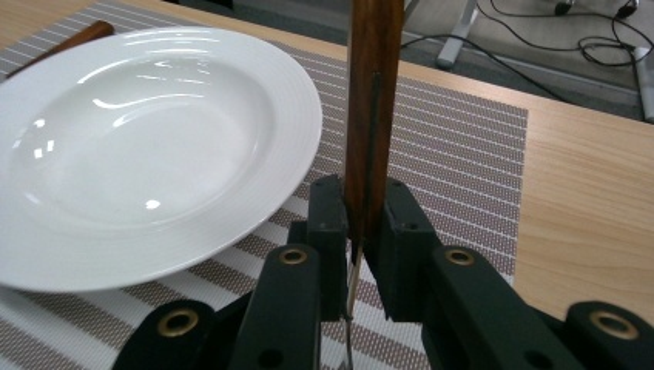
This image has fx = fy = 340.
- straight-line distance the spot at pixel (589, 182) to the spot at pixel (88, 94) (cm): 34.4
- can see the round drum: No.
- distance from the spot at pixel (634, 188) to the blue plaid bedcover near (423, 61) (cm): No blue plaid bedcover in this image.
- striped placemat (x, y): (465, 147)
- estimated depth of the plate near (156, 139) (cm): 22.6
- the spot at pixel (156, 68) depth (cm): 25.1
